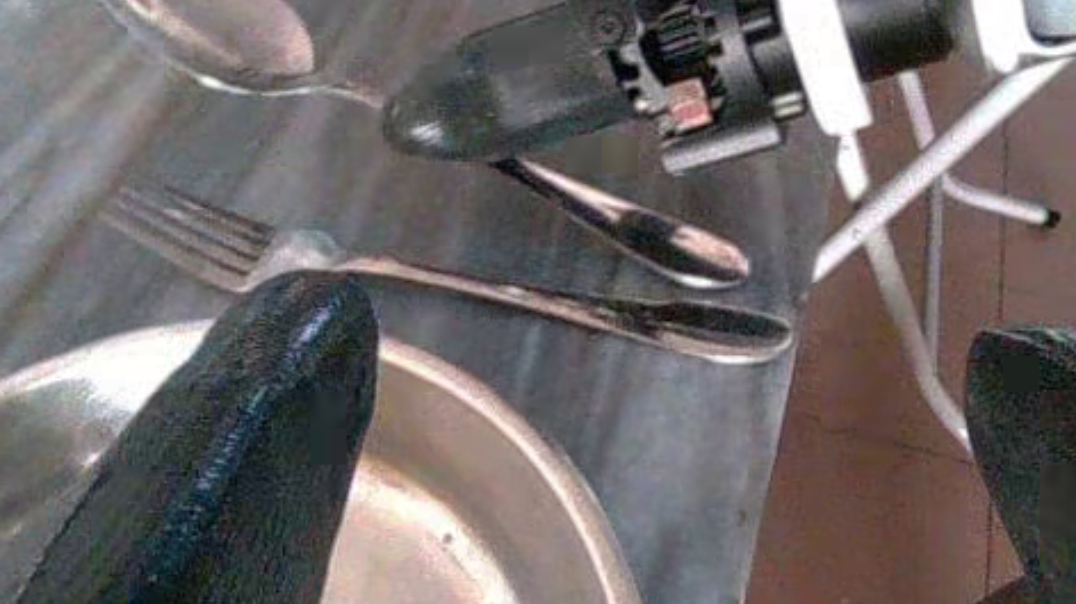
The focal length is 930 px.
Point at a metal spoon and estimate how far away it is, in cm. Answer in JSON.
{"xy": [188, 3], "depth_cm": 23.8}
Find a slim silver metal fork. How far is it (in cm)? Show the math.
Position in the image: (219, 247)
Edges: (102, 218), (764, 359)
Size in the image = sqrt((764 - 102)^2 + (359 - 218)^2) = 677 px
Physical size ≈ 18.1 cm
Depth = focal length * physical size / size in the image = 930 * 18.1 / 677 = 24.9 cm
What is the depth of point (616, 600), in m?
0.159
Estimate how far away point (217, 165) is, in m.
0.265
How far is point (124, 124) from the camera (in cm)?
27.7
